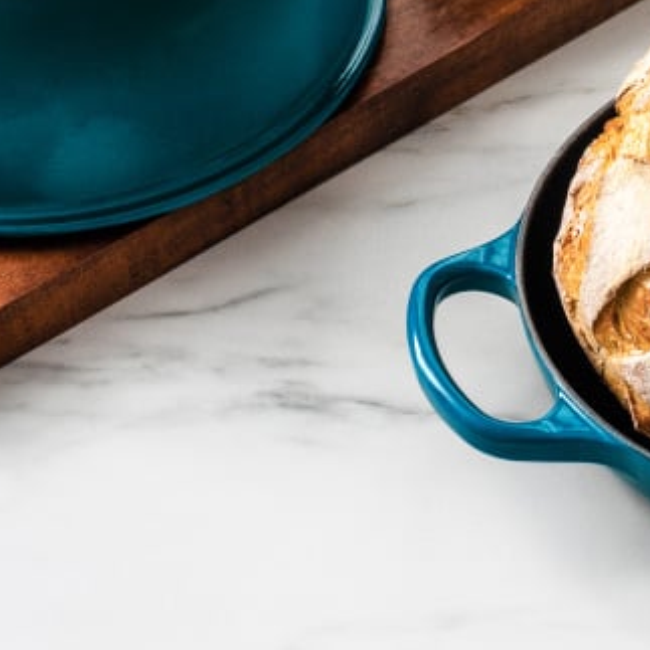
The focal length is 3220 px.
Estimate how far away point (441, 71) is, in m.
1.304
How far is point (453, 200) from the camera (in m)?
1.277
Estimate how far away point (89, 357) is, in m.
1.218
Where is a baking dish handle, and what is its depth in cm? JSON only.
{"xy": [451, 397], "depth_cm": 110.3}
